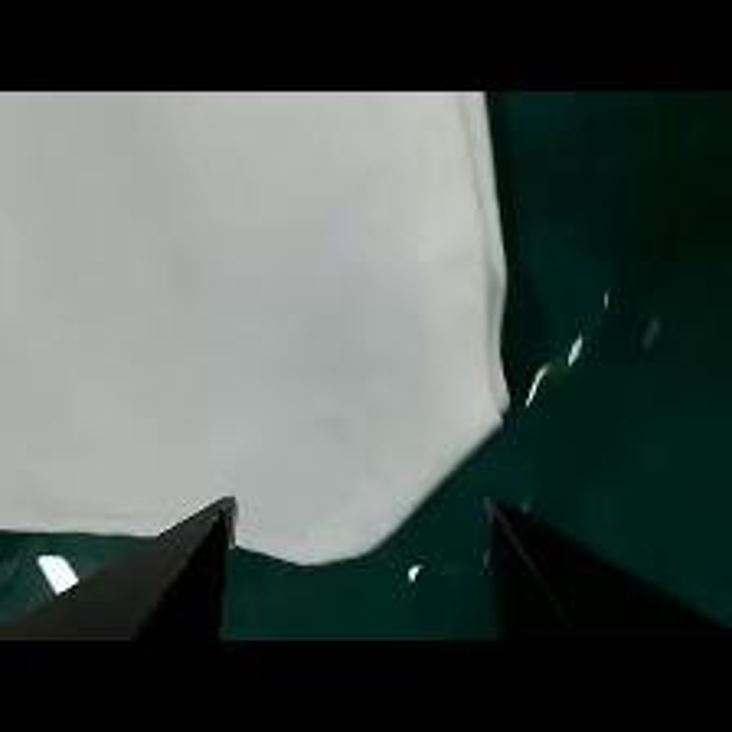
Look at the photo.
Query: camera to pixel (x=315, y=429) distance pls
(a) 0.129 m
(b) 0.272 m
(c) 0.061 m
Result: b
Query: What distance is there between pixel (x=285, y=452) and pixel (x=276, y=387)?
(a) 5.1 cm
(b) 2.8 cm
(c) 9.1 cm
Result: b
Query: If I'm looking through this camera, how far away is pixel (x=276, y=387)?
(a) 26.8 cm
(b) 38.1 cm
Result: a
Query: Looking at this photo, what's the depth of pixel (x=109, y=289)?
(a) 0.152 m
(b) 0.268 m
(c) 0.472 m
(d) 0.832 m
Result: b
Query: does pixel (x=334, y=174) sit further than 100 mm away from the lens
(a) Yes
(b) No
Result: a
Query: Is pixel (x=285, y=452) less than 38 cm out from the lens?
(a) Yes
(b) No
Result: a
